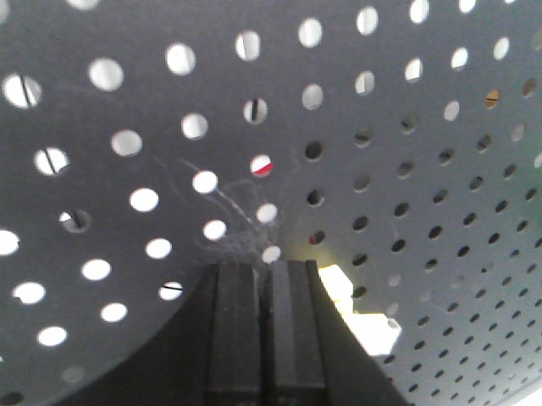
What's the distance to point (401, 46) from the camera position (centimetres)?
About 11.7 cm.
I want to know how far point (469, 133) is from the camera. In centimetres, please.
About 14.0 cm.
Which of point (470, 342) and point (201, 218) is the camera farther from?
Point (470, 342).
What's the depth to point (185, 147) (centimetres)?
About 10.6 cm.
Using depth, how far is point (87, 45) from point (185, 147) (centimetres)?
About 3.2 cm.
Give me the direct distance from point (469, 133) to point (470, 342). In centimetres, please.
About 11.9 cm.
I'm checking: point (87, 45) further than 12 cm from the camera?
No.
